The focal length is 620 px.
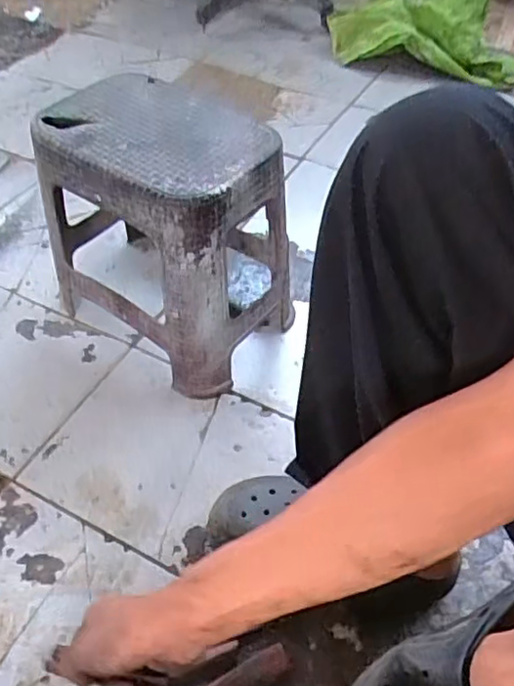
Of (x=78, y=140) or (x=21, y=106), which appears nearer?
(x=78, y=140)

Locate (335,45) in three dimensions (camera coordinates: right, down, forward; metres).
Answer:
(0.183, -0.692, 1.459)

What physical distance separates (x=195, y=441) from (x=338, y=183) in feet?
1.57

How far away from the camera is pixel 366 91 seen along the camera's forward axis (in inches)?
54.31

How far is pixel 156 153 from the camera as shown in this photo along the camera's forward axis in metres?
0.71

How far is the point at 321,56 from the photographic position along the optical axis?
154.7cm

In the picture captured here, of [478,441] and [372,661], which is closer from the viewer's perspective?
[478,441]

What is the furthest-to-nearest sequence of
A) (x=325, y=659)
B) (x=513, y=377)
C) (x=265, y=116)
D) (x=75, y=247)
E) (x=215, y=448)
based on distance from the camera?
(x=265, y=116), (x=75, y=247), (x=215, y=448), (x=325, y=659), (x=513, y=377)

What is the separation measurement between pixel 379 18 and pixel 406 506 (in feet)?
4.62

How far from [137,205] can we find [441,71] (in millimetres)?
1027

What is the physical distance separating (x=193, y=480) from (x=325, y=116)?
893 millimetres

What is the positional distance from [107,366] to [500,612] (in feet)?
1.91

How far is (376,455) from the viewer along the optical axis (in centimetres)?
37.1

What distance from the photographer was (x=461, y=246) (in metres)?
0.37

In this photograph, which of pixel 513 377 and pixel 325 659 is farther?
pixel 325 659

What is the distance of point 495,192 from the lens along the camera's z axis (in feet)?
1.19

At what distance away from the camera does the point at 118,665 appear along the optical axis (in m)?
0.41

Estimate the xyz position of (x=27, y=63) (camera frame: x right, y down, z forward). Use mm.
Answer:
(-529, -645, 1447)

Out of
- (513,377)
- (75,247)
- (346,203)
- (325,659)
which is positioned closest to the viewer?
(513,377)

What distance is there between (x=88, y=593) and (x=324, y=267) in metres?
0.46

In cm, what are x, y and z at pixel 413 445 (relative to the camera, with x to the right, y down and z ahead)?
(9.1, 5.9, 35.7)

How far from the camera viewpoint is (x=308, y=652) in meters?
0.62

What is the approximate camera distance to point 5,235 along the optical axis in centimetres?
105.5
